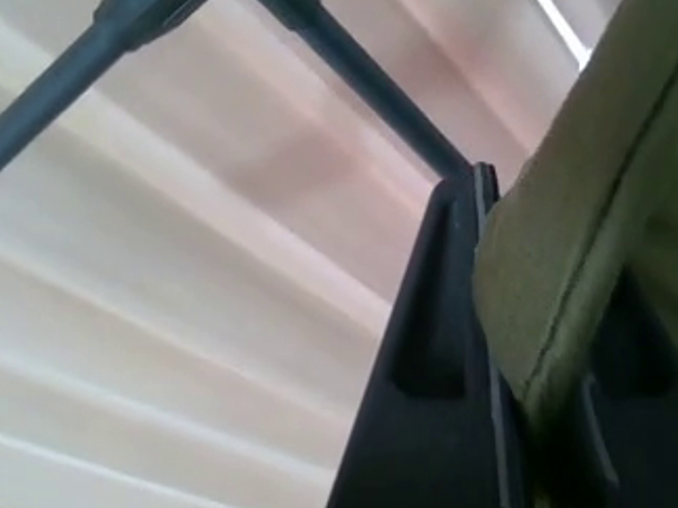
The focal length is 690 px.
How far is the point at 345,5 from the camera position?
562 millimetres

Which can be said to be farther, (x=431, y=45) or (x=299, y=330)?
(x=299, y=330)

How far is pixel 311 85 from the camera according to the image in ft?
1.985

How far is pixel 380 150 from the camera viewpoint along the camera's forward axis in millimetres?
661

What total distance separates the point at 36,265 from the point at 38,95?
0.498 m

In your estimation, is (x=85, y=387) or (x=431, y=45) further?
(x=85, y=387)

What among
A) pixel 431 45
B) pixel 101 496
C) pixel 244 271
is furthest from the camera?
pixel 101 496

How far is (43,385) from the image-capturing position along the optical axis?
874mm

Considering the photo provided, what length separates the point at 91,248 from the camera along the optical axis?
0.735 metres

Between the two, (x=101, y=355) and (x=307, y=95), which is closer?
(x=307, y=95)

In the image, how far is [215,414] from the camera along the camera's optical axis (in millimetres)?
939

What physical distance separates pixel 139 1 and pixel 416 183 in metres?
0.474

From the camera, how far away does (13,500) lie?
105.0 centimetres

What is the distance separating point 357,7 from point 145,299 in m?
0.403

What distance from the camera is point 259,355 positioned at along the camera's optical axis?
0.861 meters

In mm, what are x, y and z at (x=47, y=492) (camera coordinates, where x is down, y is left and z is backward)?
(329, 397, -1043)

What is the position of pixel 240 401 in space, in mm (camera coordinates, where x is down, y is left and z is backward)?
(188, 122, -919)

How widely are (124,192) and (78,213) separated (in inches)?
2.14

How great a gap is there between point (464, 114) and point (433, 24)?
0.327 feet

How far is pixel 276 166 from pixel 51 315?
0.311 metres

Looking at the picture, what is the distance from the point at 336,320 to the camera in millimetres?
826

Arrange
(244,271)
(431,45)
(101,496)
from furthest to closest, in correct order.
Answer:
(101,496) → (244,271) → (431,45)

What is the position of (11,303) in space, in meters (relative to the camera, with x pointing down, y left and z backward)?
(0.049, 0.335, -0.778)
